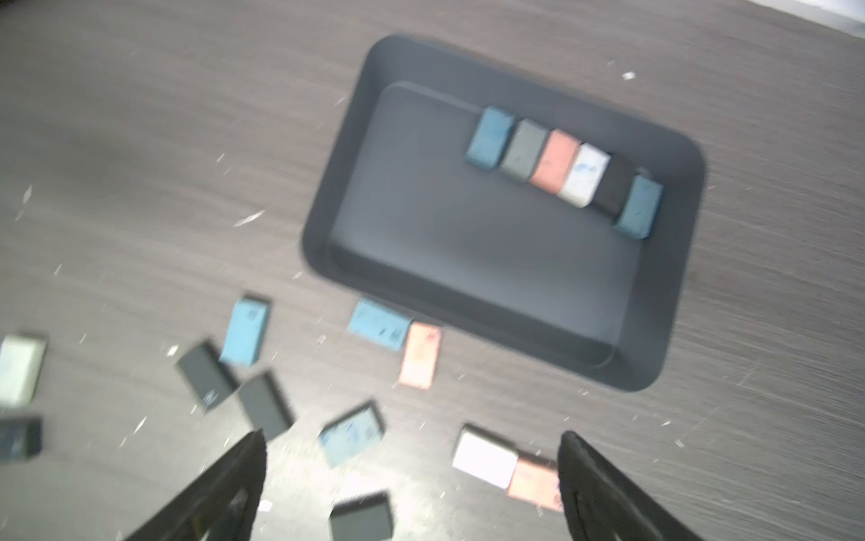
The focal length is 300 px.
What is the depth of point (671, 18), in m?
0.280
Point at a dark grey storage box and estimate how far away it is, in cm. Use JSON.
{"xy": [328, 225], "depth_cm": 25.0}
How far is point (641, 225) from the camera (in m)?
0.247
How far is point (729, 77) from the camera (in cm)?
27.5
